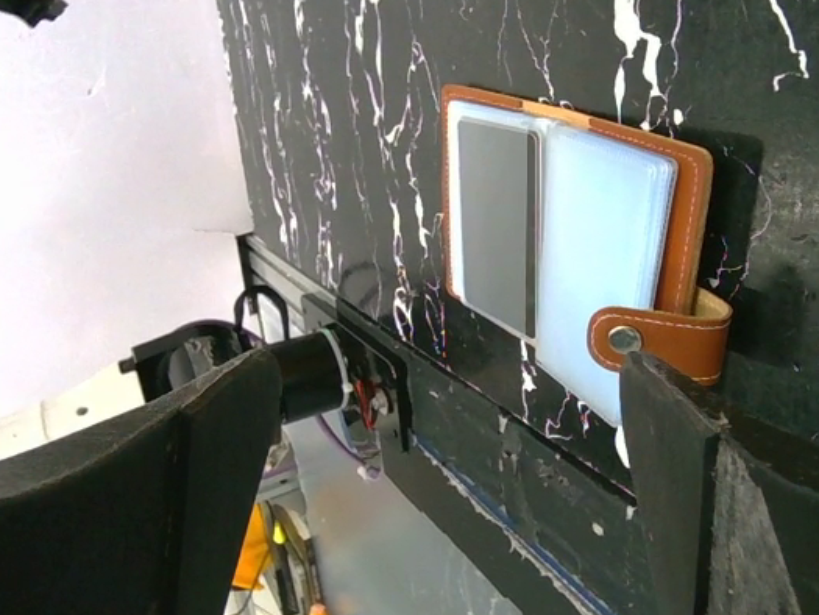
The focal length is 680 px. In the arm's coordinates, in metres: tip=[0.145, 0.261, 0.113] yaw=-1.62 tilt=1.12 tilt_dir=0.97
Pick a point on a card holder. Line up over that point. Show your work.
Card holder: at (670, 325)
Spot straight below the gripper: (748, 280)
Error right in the picture: about -0.002 m
Error up in the picture: about -0.008 m
Picture right, in the arm's axes = (cos(yaw), sin(yaw)) = (cos(-1.62), sin(-1.62)) = (-0.049, -0.999)
Picture up, in the arm's axes = (-sin(yaw), cos(yaw)) = (0.999, -0.049)
Move = error right * picture right + error up * picture up = -0.002 * (-0.049, -0.999) + (-0.008) * (0.999, -0.049) = (-0.008, 0.002) m
New position = tip + move = (0.145, 0.261) + (-0.008, 0.002) = (0.137, 0.263) m
Distance to move = sqrt((-0.008)^2 + 0.002^2) = 0.008 m
Lined up before moving (within 0.02 m)? 0.008 < 0.02, so yes
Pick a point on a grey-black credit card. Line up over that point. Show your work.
Grey-black credit card: at (495, 147)
Spot straight below the gripper: (748, 280)
Error right in the picture: about -0.115 m
Error up in the picture: about 0.021 m
Picture right, in the arm's axes = (cos(yaw), sin(yaw)) = (cos(-1.62), sin(-1.62)) = (-0.049, -0.999)
Picture up, in the arm's axes = (-sin(yaw), cos(yaw)) = (0.999, -0.049)
Move = error right * picture right + error up * picture up = -0.115 * (-0.049, -0.999) + 0.021 * (0.999, -0.049) = (0.027, 0.114) m
New position = tip + move = (0.145, 0.261) + (0.027, 0.114) = (0.172, 0.375) m
Distance to move = sqrt(0.027^2 + 0.114^2) = 0.117 m
Lined up before moving (within 0.02 m)? 0.117 >= 0.02, so no
